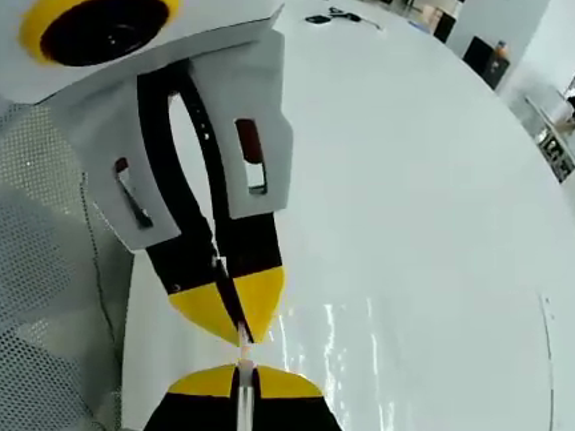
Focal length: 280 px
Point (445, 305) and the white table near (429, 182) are 17.6 cm apart.
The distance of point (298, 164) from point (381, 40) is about 73.0 cm.
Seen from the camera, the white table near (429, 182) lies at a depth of 36.3 cm.
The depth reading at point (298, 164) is 31.5 cm.
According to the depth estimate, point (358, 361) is 20.9 cm from the camera.
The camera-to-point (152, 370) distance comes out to 16.6 cm.
